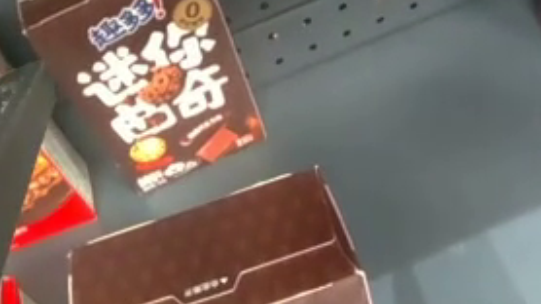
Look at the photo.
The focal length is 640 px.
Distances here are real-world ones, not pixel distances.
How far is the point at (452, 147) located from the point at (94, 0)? about 8.8 inches
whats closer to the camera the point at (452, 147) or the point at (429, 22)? the point at (452, 147)
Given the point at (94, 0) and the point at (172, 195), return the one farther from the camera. the point at (172, 195)
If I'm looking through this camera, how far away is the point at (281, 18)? about 15.9 inches
